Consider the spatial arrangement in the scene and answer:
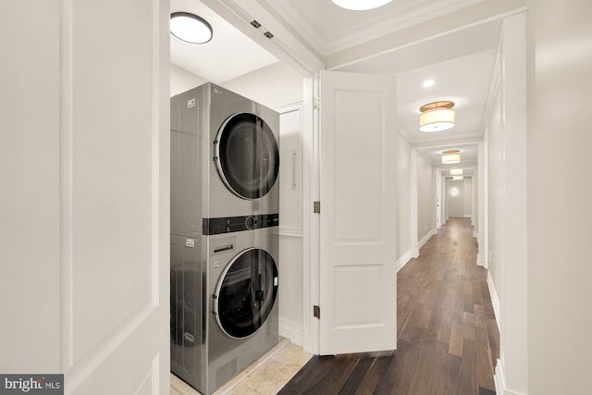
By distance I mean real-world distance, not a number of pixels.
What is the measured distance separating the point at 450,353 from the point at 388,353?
503mm

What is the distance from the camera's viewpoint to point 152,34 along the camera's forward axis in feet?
2.45

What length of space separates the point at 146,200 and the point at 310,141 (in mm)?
1499

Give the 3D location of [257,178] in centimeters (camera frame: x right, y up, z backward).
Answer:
(-30, 15, -197)

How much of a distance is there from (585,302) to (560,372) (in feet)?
1.24

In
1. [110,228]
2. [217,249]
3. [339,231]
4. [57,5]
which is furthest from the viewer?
[339,231]

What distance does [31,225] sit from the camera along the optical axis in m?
0.40

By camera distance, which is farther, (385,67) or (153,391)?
(385,67)

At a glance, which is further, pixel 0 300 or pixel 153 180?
pixel 153 180

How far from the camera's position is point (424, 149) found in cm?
542

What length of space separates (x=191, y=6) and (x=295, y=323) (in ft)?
8.33

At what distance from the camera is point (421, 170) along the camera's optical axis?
6242mm

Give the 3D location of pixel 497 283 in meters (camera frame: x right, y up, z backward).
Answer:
(2.27, -0.97, -2.85)

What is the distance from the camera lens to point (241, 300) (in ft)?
6.02

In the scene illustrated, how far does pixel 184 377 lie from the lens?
5.66 feet

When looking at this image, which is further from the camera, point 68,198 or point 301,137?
point 301,137

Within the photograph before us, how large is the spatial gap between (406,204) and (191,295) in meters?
4.29

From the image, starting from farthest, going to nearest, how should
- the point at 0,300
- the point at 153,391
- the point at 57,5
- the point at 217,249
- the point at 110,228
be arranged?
1. the point at 217,249
2. the point at 153,391
3. the point at 110,228
4. the point at 57,5
5. the point at 0,300

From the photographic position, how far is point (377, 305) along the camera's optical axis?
201 cm

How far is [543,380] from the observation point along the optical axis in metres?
1.12

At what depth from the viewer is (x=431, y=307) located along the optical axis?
115 inches

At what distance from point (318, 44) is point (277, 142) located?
840mm

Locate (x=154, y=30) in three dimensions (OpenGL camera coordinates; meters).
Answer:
(-0.43, 0.51, -0.76)
